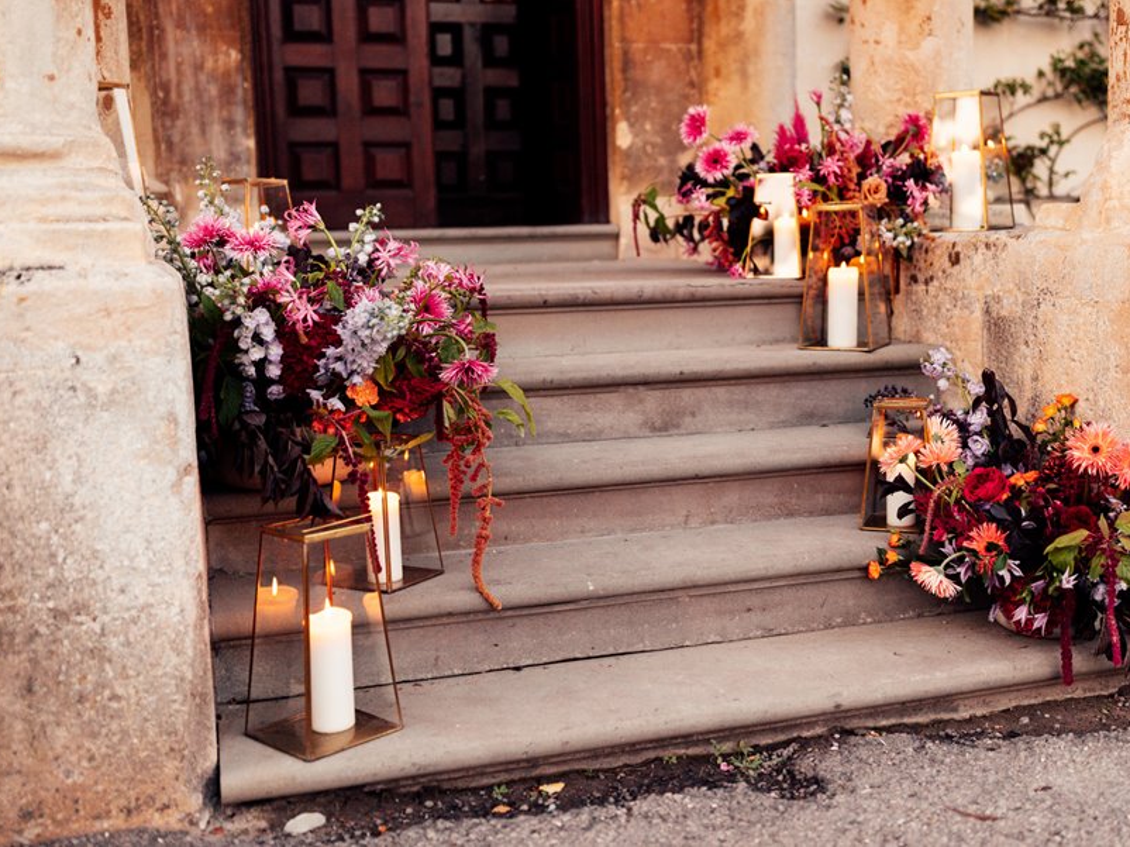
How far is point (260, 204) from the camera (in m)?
3.670
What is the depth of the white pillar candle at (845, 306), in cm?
375.0
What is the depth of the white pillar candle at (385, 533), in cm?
272.9
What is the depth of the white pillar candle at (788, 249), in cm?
423.8
